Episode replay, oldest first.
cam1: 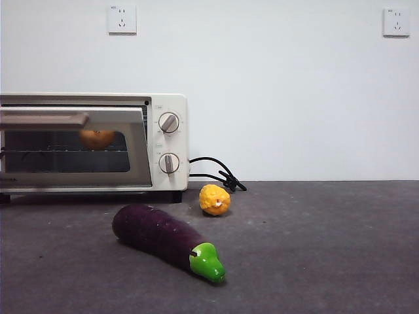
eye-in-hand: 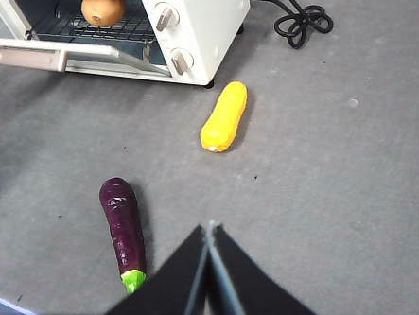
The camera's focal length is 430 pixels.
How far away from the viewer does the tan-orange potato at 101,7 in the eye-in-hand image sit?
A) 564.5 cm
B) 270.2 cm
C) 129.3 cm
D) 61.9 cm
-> D
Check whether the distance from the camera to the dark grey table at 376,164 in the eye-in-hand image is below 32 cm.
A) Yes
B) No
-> B
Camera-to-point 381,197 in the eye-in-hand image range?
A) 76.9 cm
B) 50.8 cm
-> B
